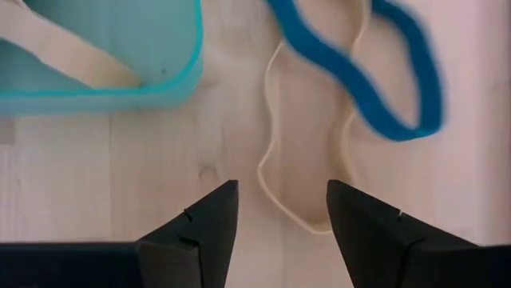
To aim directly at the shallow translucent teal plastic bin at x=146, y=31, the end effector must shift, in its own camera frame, up.
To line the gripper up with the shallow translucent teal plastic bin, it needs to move 0.073m left.
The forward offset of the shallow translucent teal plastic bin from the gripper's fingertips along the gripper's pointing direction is 0.062m.
